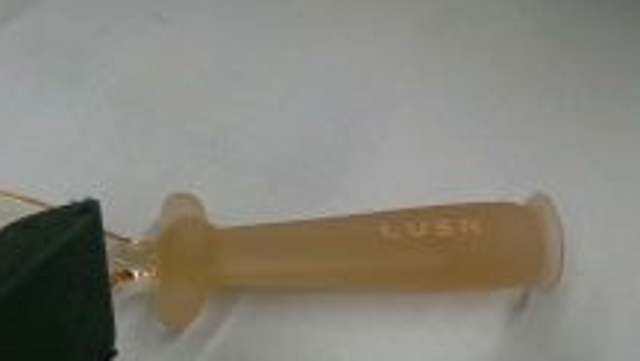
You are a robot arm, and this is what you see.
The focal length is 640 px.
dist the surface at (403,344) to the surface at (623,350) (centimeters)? 4.8 centimeters
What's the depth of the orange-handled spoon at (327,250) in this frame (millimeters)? 125 millimeters
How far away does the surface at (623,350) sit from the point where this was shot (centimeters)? 13.1 centimeters
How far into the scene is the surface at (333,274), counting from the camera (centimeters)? 12.6 centimeters
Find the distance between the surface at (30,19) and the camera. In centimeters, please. 17.2 centimeters
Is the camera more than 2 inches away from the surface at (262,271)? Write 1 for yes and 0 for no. 1
